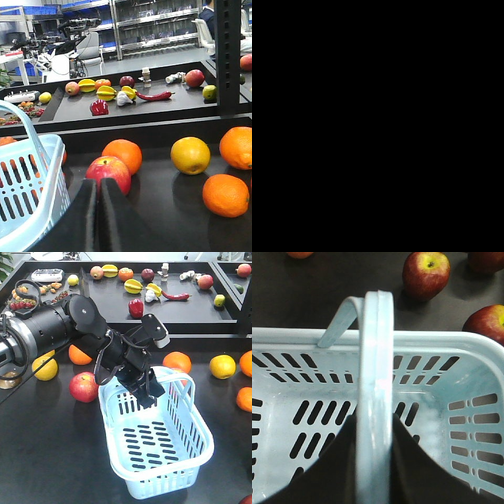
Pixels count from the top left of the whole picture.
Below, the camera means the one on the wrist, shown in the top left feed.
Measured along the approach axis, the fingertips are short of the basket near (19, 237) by 12 cm.
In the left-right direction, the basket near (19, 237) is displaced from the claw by 7 cm to the left.
